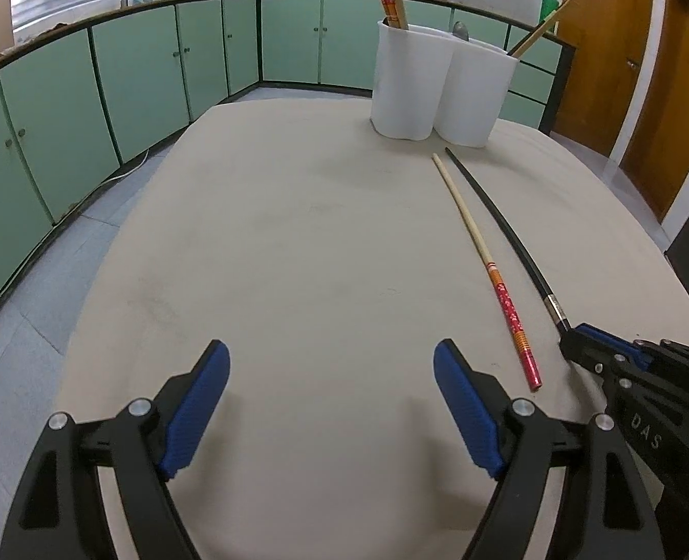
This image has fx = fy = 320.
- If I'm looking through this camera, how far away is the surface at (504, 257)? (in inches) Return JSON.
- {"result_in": 7.8}
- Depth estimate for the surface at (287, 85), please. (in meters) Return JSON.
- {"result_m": 1.938}
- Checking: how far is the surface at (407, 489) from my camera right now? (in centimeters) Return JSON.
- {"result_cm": 10.7}
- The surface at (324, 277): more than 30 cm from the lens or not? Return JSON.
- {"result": false}
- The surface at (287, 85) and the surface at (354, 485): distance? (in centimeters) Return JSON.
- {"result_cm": 239.5}
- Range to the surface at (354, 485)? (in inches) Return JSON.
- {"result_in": 4.2}
